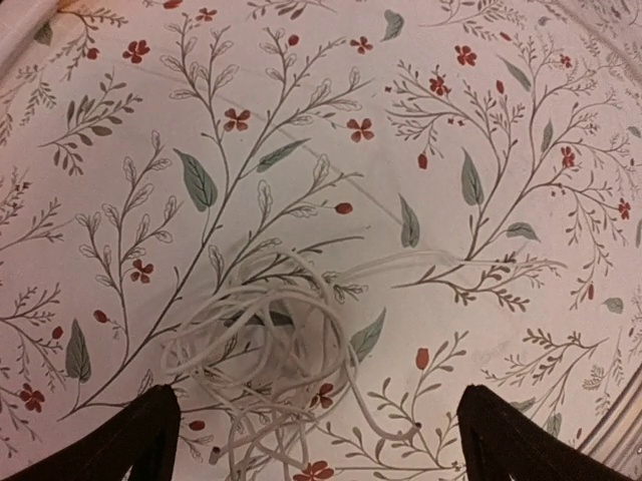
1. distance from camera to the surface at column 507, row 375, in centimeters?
~16.3 centimeters
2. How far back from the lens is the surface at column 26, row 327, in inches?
~5.4 inches
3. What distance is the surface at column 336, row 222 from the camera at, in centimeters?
~16.1 centimeters
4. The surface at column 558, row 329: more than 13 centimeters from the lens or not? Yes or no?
yes
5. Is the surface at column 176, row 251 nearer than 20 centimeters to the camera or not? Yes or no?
yes
